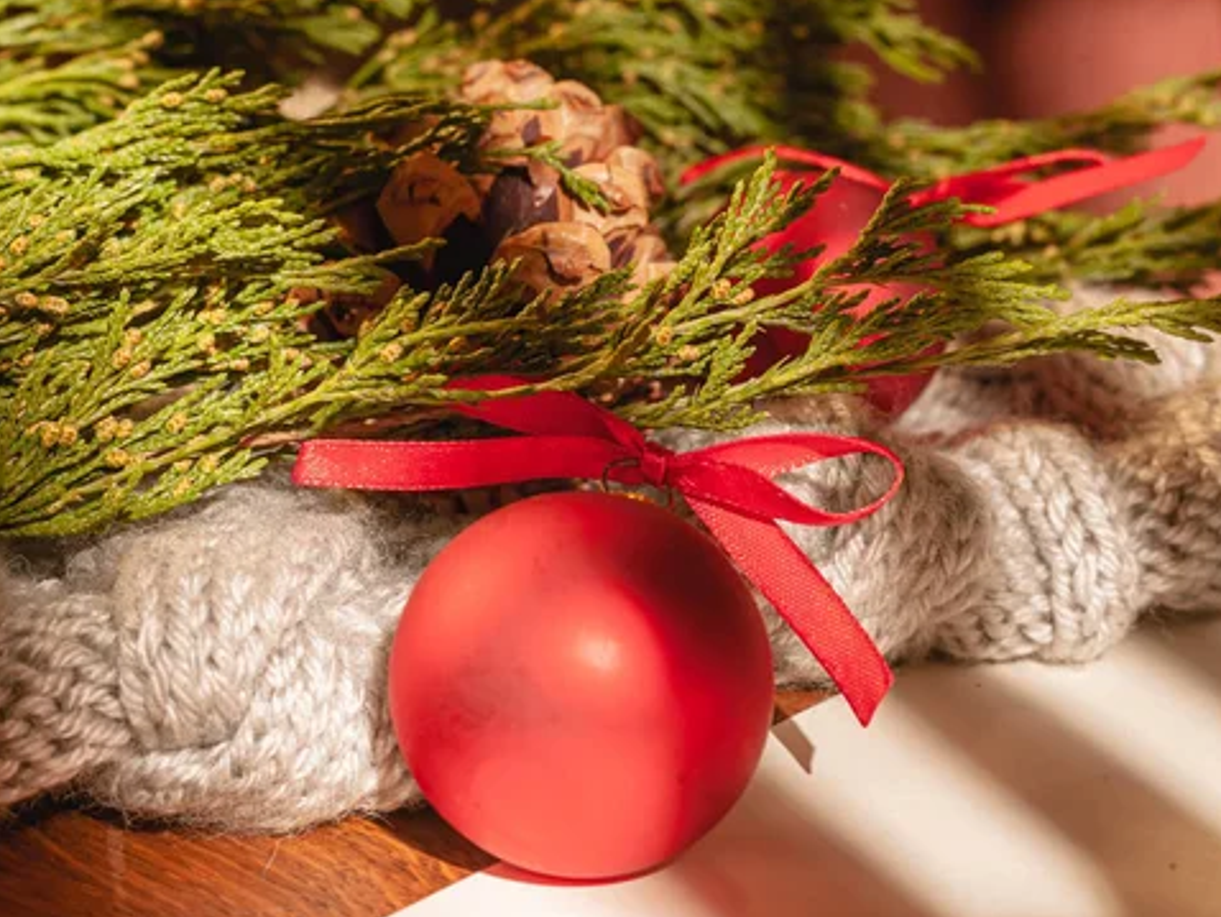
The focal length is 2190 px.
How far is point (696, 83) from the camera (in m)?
0.500
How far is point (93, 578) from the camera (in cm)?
36.6
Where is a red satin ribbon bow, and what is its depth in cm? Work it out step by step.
Location: (647, 463)
Opposite edges: (310, 443), (882, 657)
Apparent size = √((882 − 310)² + (657 − 443)²) = 611 px
Real size ≈ 10.1 cm
Depth = focal length × real size ÷ apparent size = 2190 × 10.1 ÷ 611 = 36.2 cm
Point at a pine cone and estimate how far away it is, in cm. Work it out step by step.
Location: (522, 195)
Opposite edges: (318, 315), (650, 154)
Apparent size = √((650 − 318)² + (315 − 154)²) = 369 px
Real size ≈ 6.9 cm
Depth = focal length × real size ÷ apparent size = 2190 × 6.9 ÷ 369 = 41.0 cm
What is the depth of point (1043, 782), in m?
0.372
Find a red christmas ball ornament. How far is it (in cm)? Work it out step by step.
Location: (581, 683)
Opposite edges: (535, 499), (627, 872)
Apparent size = √((627 − 535)² + (872 − 499)²) = 384 px
Real size ≈ 5.8 cm
Depth = focal length × real size ÷ apparent size = 2190 × 5.8 ÷ 384 = 33.1 cm
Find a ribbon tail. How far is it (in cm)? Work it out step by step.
Location: (1089, 182)
Opposite edges: (971, 220), (1201, 146)
Apparent size = √((1201 − 971)² + (220 − 146)²) = 242 px
Real size ≈ 5.0 cm
Depth = focal length × real size ÷ apparent size = 2190 × 5.0 ÷ 242 = 45.2 cm
